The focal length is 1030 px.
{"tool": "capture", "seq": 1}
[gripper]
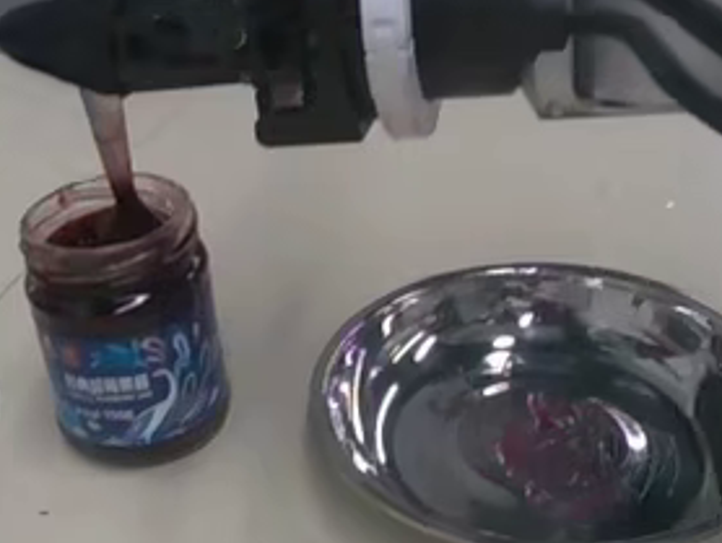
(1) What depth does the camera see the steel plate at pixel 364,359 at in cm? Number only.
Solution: 33.3
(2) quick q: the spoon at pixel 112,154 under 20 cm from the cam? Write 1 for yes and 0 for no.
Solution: 0
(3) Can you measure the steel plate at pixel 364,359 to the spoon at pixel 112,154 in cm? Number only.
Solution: 10.3
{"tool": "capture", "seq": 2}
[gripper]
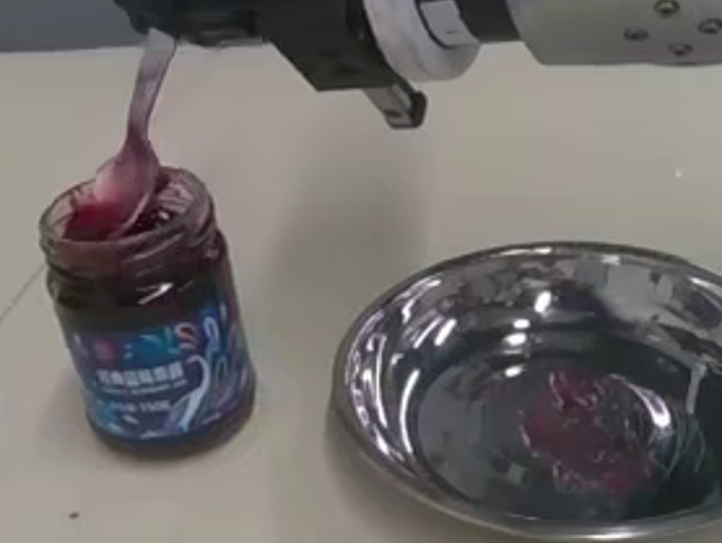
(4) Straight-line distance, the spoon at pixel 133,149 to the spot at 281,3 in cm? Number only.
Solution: 6.4
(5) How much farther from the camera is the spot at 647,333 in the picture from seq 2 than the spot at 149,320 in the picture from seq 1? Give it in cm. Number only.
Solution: 4.6
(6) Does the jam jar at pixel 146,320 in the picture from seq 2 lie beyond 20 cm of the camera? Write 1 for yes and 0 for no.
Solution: 1
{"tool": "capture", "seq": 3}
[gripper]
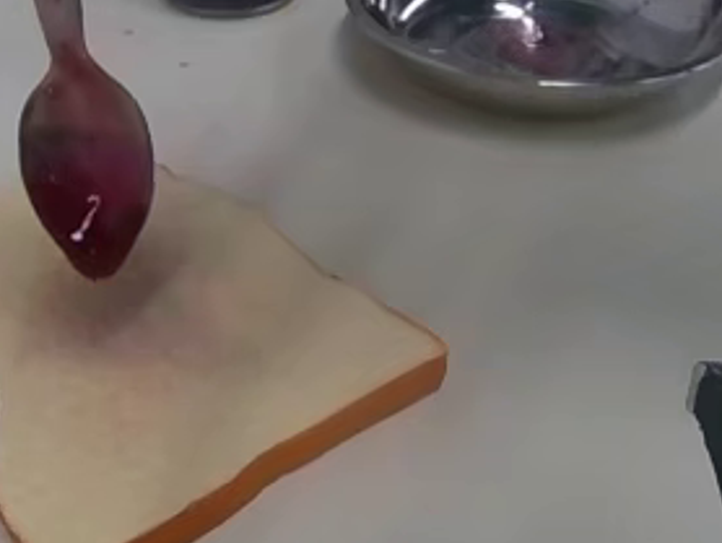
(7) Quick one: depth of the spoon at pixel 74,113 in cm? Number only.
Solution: 20.8
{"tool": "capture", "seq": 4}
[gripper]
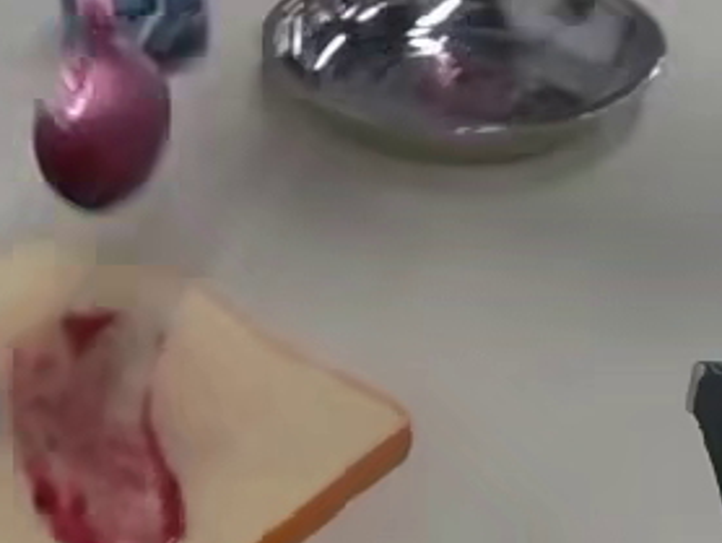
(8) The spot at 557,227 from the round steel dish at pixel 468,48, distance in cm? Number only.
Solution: 10.4
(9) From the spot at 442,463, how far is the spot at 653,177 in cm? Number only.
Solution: 14.3
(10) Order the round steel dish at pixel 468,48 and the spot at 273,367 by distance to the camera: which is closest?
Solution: spot at 273,367
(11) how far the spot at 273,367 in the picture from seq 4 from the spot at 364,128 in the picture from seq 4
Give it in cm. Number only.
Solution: 13.3
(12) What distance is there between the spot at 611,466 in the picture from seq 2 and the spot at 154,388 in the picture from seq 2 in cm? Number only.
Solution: 13.6
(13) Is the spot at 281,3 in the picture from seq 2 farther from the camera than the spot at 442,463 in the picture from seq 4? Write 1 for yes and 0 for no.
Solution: 1
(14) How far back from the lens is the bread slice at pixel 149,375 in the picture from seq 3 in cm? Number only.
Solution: 23.1
